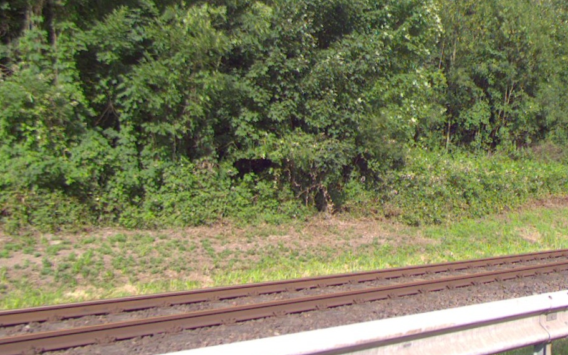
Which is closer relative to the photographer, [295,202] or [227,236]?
[227,236]

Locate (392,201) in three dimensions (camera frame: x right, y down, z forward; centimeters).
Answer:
(389, 83, 2176)

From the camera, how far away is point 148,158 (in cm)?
1759

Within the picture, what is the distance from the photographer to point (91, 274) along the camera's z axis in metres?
12.5

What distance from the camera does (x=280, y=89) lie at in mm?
18026

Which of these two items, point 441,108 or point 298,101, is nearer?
point 298,101

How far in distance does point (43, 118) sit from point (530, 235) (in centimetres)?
1670

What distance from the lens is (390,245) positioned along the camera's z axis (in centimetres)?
1765

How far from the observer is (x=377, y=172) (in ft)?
73.3

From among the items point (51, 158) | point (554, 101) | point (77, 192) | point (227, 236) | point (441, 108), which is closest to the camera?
point (51, 158)

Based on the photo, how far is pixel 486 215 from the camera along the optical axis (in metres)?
24.6

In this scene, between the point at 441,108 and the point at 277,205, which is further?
the point at 441,108

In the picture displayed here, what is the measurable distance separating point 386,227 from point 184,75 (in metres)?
7.99

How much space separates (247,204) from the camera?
1843 centimetres

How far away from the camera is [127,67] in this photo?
17.3 meters

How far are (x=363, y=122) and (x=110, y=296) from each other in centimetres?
1222

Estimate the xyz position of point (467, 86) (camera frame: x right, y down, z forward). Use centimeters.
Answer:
(1416, -683, 4637)

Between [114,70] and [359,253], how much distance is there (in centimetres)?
806

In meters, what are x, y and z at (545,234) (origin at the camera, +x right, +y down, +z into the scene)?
(10.18, 2.14, 22.97)

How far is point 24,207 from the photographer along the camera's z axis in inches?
581

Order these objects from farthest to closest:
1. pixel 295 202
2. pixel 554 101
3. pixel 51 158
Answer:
pixel 554 101 > pixel 295 202 > pixel 51 158

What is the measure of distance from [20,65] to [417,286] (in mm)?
11859

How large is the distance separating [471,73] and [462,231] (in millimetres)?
27465
